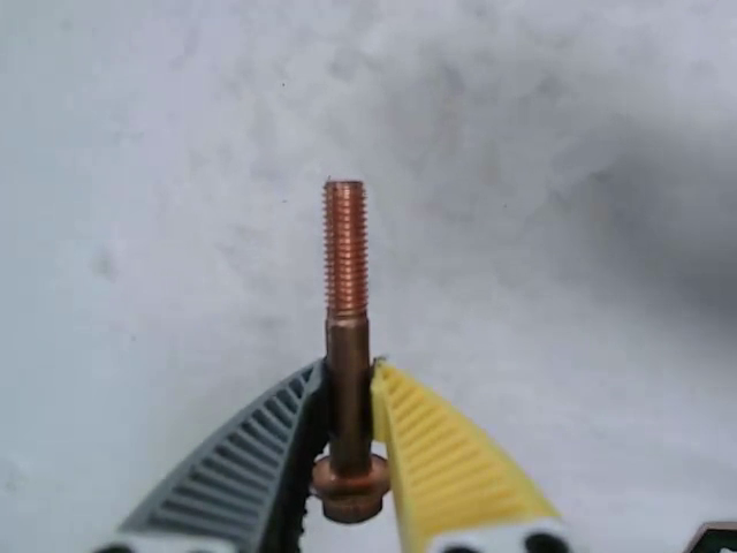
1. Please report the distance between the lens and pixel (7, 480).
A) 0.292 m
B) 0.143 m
A
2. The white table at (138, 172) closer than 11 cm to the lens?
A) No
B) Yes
A
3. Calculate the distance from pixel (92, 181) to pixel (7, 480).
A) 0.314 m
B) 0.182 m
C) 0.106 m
B
